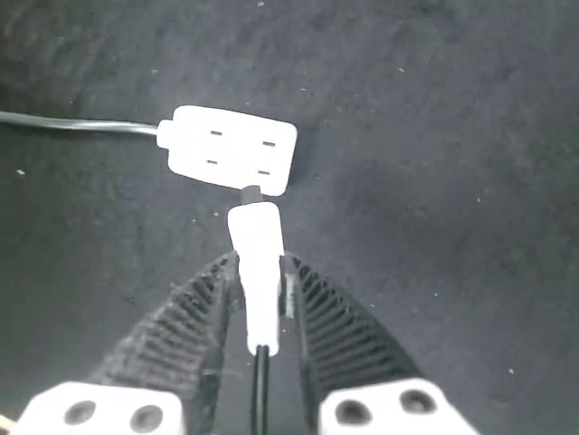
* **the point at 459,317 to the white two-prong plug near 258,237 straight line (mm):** 132
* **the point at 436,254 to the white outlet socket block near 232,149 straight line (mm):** 110
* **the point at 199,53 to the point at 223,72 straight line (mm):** 13
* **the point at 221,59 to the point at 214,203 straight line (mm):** 63
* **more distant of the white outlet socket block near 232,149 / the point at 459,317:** point at 459,317
